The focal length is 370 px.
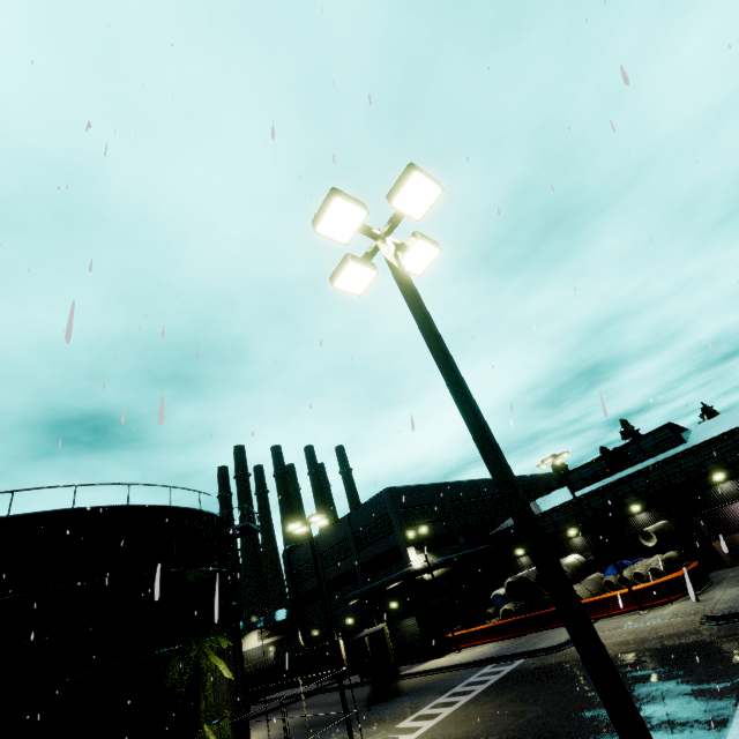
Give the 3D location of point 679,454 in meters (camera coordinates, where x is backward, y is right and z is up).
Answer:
(-28.89, 24.24, -6.64)

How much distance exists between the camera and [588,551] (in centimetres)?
3303

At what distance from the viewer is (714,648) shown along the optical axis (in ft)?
46.3

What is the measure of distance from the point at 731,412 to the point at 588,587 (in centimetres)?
2156

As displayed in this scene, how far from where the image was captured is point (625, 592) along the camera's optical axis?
23391mm

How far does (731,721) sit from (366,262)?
14634 mm

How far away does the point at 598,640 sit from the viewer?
3275 mm

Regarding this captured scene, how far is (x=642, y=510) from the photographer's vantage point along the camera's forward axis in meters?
30.3

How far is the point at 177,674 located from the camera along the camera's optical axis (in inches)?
612

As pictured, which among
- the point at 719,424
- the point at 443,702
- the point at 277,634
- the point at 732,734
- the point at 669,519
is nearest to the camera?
the point at 732,734

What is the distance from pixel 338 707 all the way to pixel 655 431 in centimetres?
3438

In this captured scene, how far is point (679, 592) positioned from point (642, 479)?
10383 mm

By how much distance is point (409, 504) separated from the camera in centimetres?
4050

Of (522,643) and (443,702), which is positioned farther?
(522,643)

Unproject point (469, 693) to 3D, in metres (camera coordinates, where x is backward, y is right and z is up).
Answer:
(-19.56, 5.29, -17.15)

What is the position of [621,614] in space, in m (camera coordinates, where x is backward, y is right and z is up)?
(-23.34, 15.94, -15.50)

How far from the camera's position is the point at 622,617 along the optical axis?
2305 centimetres

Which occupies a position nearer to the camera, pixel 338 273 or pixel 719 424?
pixel 338 273

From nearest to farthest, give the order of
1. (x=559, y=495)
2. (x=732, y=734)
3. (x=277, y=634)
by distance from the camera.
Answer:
1. (x=732, y=734)
2. (x=559, y=495)
3. (x=277, y=634)

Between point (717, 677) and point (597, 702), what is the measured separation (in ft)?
12.7

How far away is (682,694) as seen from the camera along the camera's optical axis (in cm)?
1161

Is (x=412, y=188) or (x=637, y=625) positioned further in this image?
(x=637, y=625)

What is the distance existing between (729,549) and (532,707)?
24.0 meters
